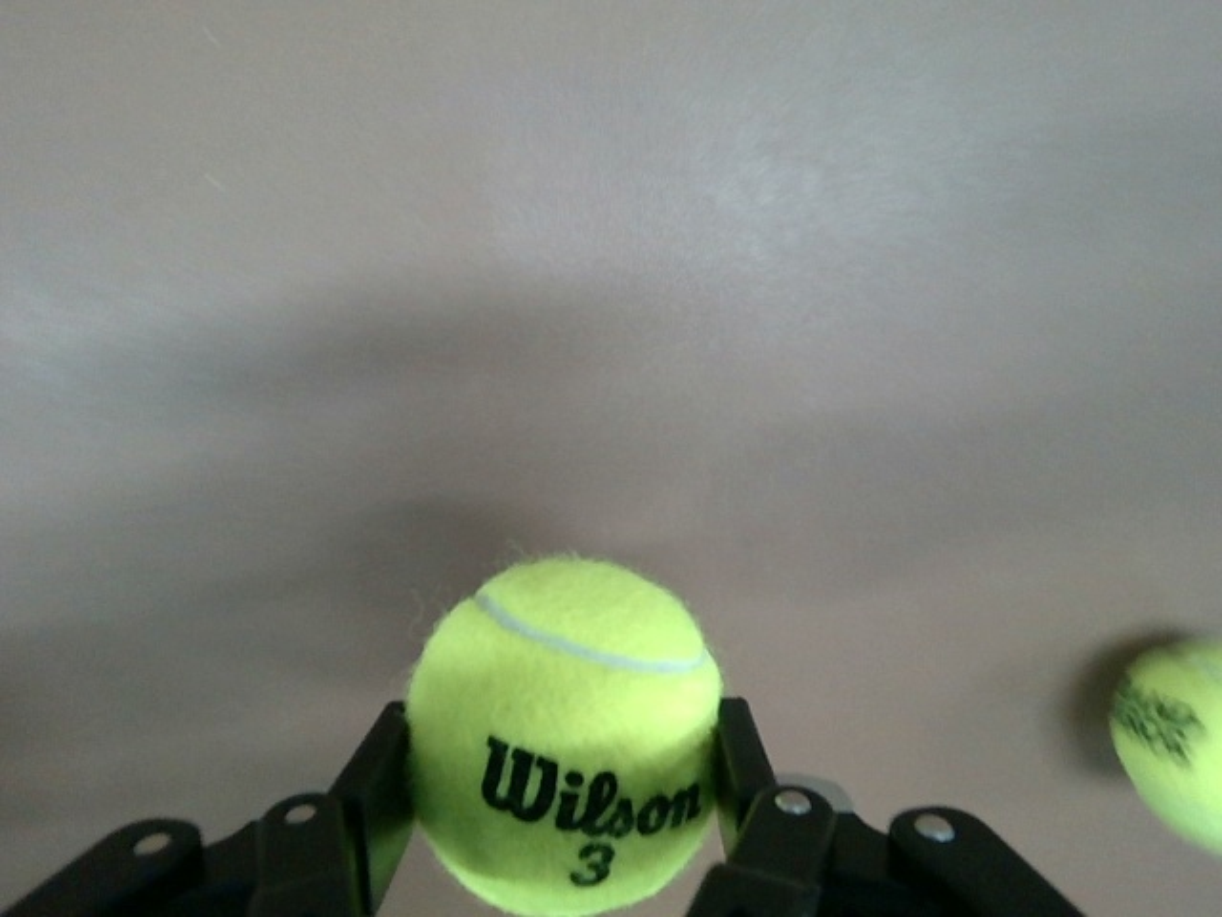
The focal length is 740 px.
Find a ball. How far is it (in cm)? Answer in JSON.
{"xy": [566, 686], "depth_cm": 12.7}
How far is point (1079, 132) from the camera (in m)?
0.241
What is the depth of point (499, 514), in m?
0.268
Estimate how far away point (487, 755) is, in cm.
12.6
